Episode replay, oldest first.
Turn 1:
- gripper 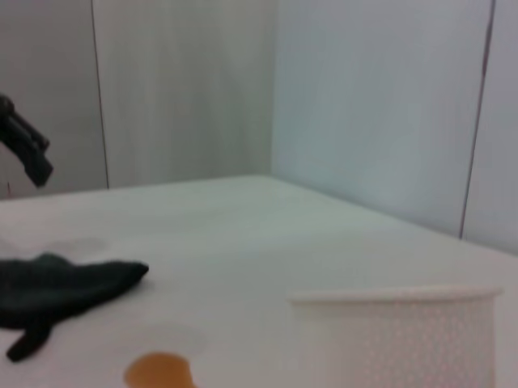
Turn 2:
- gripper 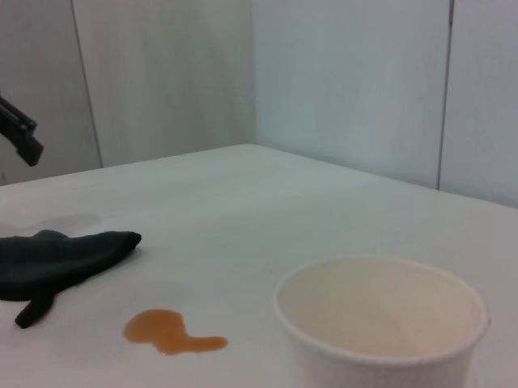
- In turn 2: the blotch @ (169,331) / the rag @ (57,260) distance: 0.14 meters.
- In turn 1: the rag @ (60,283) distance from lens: 0.39 meters.
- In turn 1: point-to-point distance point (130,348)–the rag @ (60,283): 0.10 meters.
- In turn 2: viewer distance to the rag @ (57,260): 0.41 meters.
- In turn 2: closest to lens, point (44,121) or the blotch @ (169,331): The blotch @ (169,331).
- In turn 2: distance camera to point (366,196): 0.56 meters.
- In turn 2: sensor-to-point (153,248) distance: 0.46 meters.
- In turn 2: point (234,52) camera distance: 0.91 meters.
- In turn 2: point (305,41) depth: 0.70 meters.
